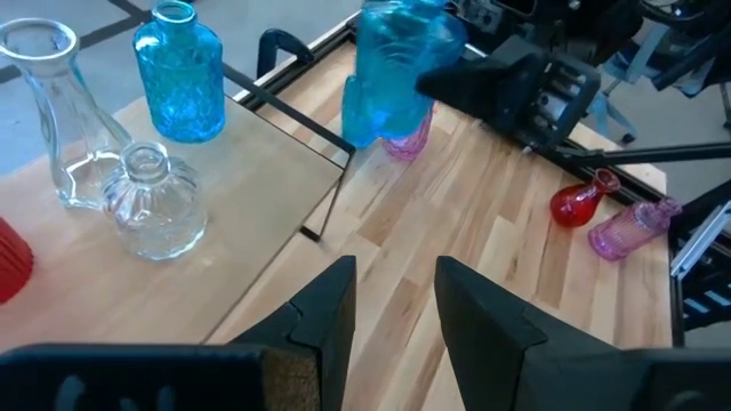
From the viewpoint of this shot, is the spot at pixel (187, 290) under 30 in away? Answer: Yes
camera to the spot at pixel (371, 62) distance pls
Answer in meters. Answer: Around 0.236 m.
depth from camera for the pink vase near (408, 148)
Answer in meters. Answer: 0.592 m or so.
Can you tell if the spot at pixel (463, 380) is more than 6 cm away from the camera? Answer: Yes
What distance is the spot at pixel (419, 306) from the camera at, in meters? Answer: Maybe 0.473 m.
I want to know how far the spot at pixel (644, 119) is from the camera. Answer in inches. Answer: 106.0 in.
